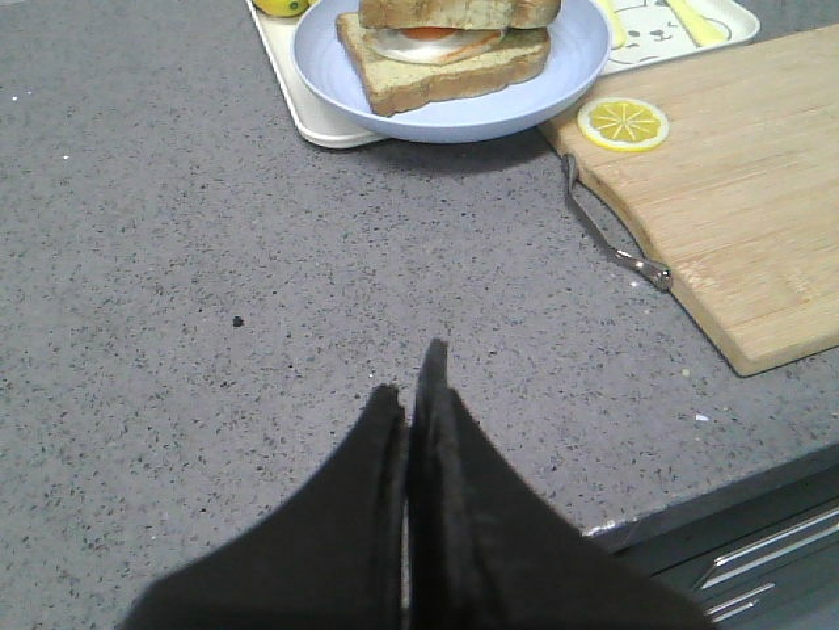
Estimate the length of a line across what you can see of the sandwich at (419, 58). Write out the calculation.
True span ≈ 13.8 cm
Edges: (350, 58), (547, 58)
Span in the image = 547 − 350 = 197 px
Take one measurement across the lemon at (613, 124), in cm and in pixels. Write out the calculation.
True span ≈ 6.0 cm
Edges: (578, 124), (667, 124)
Span in the image = 667 − 578 = 89 px
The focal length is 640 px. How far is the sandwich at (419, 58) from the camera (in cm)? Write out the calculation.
Depth = focal length × true span ÷ span in the image = 640 × 13.8 ÷ 197 = 44.8 cm
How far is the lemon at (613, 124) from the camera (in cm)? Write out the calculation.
Depth = focal length × true span ÷ span in the image = 640 × 6.0 ÷ 89 = 43.1 cm
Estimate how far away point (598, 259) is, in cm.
36.9
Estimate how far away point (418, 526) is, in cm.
10.0
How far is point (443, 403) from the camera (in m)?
0.109
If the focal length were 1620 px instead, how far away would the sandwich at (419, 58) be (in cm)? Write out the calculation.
Depth = focal length × true span ÷ span in the image = 1620 × 13.8 ÷ 197 = 113.5 cm
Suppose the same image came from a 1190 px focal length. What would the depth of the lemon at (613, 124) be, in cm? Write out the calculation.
Depth = focal length × true span ÷ span in the image = 1190 × 6.0 ÷ 89 = 80.2 cm
